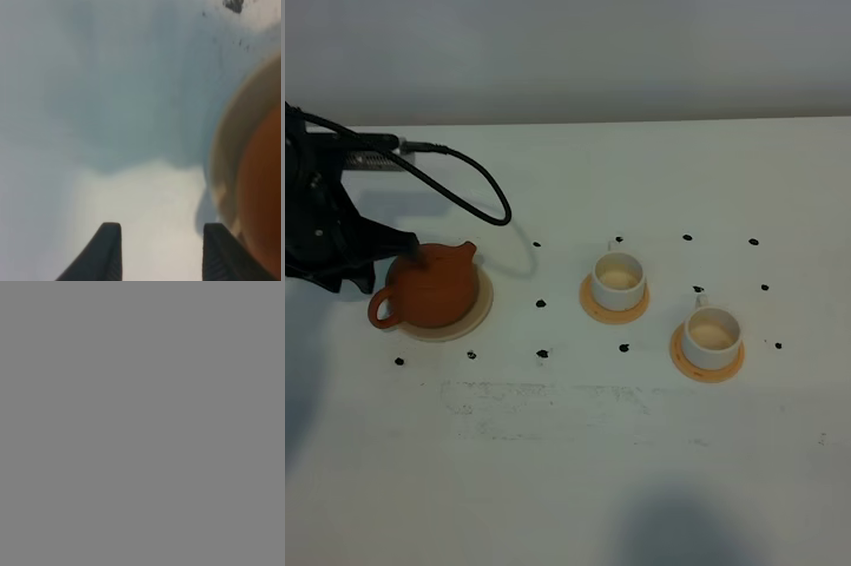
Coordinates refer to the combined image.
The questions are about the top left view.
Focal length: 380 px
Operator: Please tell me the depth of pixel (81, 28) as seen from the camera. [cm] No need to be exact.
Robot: 15
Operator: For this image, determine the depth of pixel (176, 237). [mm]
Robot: 172
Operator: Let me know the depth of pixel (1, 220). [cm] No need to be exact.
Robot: 17
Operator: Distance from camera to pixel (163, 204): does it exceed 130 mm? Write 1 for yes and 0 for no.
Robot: 1
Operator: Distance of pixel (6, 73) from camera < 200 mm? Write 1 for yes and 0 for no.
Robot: 1
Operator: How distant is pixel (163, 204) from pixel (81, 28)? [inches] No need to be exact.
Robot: 3
